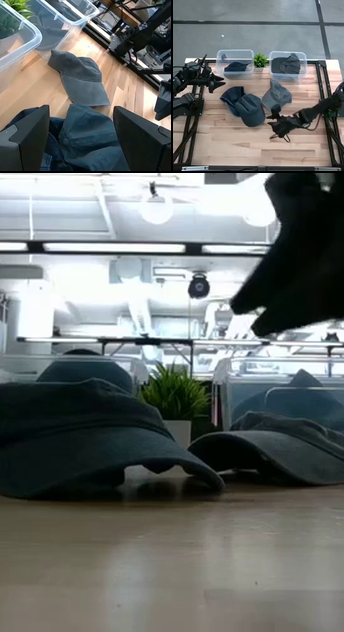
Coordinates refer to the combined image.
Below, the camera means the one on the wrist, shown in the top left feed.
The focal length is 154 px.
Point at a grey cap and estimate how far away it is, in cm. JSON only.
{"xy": [80, 78], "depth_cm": 44.0}
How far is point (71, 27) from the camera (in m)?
0.378
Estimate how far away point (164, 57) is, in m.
2.587
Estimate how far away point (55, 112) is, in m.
0.374
